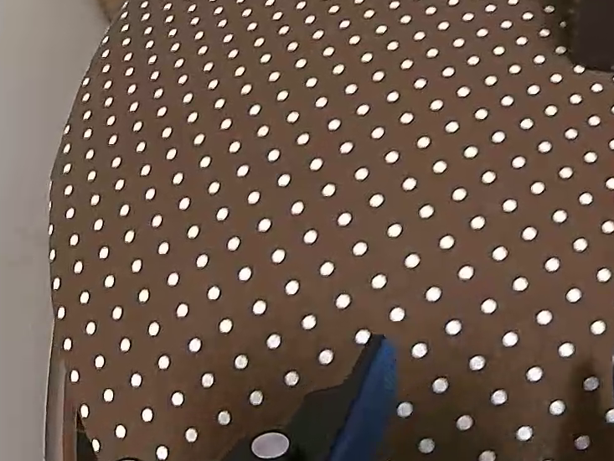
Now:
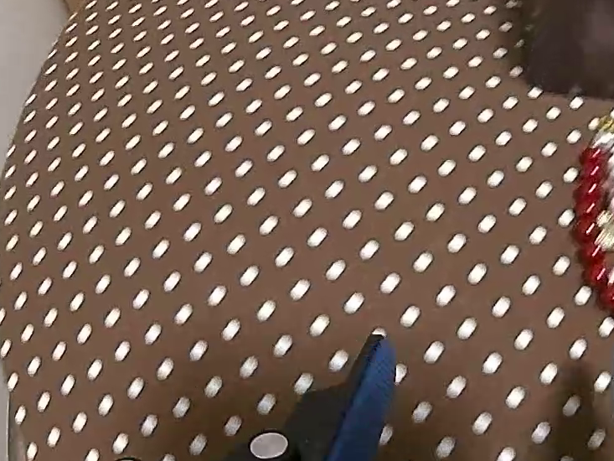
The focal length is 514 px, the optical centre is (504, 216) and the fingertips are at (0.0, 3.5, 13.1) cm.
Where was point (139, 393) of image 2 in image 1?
[165, 371]
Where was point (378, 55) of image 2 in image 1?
[428, 36]
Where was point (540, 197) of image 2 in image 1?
[587, 163]
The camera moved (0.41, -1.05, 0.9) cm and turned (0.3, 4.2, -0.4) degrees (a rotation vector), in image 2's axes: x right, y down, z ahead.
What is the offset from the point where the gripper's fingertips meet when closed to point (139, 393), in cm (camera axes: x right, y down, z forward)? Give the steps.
Match in image 1: (165, 371)
Lens distortion: too large to triangulate
Depth by eye: about 11.3 cm
Right of the camera: about -10.4 cm
Down from the camera: about 5.1 cm
Offset = (right, down, depth) - fingertips = (-10.4, 5.1, 11.3) - (0.0, 3.5, 13.1) = (-10.4, 1.6, -1.8) cm
Between the fingers? no
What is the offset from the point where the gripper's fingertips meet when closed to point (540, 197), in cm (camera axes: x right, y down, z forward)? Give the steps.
Match in image 1: (587, 163)
Lens distortion: small
Without the rotation = (587, 163) rotated by (-0.3, -4.2, 0.4) degrees = (549, 167)
Disparity in y = 167 - 197 = -30 px
Pixels from centre = 167 - 216 = -49 px
Depth = (focal length * move down - pixels from centre * move ahead) / disparity = (514 * (-1.05) - (-49) * 0.9) / (-30) = (-539.7 - (-44.1)) / (-30) = -495.6 / (-30) = 16.5 cm
Right of the camera = (x - centre x) * depth / focal length = (540 - 504) * 16.5 / 514 = 1.2 cm
Down from the camera = (y - centre y) * depth / focal length = (197 - 216) * 16.5 / 514 = -0.6 cm
Offset = (right, down, depth) - fingertips = (1.2, -0.6, 16.5) - (0.0, 3.5, 13.1) = (1.2, -4.1, 3.4) cm
Between the fingers? no
